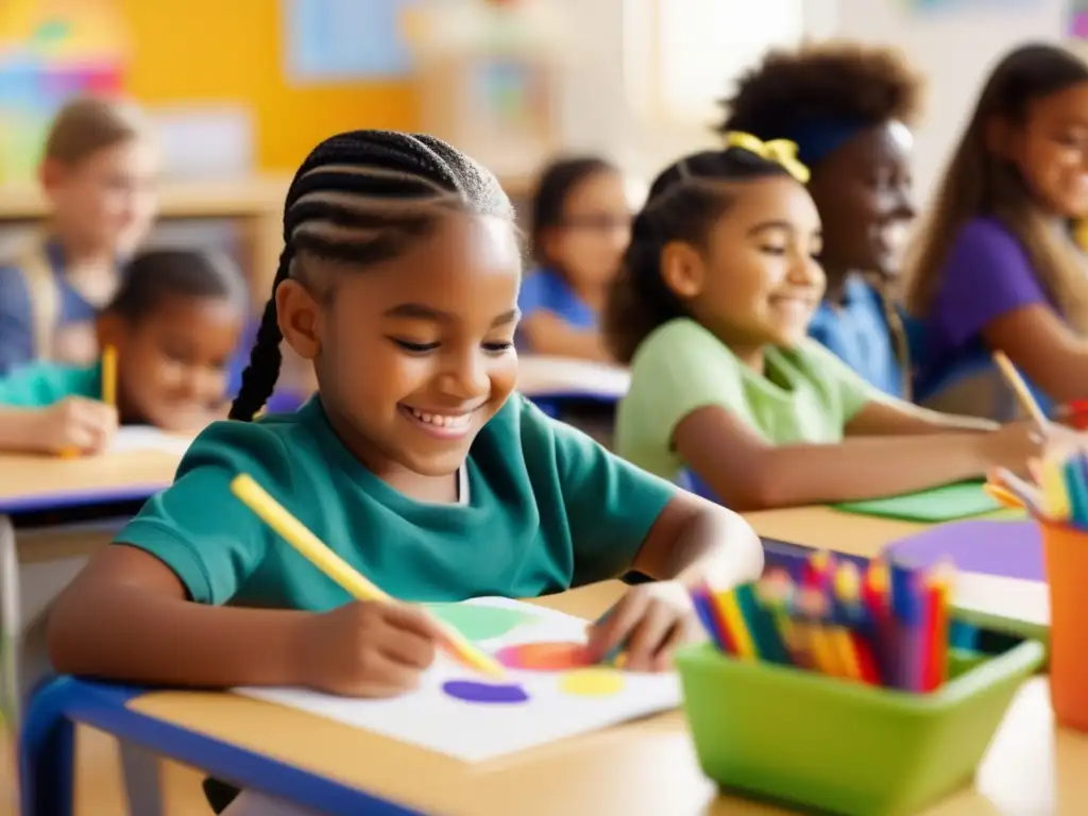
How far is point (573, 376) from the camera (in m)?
3.249
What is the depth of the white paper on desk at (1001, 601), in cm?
165.1
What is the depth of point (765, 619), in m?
1.315
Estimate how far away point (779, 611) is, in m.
1.307
